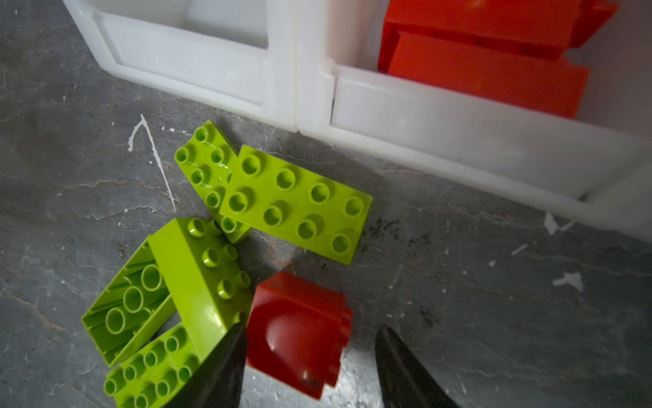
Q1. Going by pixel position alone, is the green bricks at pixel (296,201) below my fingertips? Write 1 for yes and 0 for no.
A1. 0

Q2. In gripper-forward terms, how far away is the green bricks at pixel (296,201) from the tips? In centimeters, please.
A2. 3.0

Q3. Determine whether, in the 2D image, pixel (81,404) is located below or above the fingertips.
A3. below

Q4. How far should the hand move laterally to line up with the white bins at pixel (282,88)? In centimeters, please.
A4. left: 1.1

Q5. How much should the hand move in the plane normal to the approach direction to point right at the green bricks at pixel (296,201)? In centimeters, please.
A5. left: 0.6, up: 4.3

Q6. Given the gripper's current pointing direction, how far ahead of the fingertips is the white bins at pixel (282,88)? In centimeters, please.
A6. 3.8

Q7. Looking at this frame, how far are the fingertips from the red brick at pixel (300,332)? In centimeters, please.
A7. 0.5

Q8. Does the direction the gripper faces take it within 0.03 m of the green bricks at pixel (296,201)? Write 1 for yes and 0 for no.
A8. 0

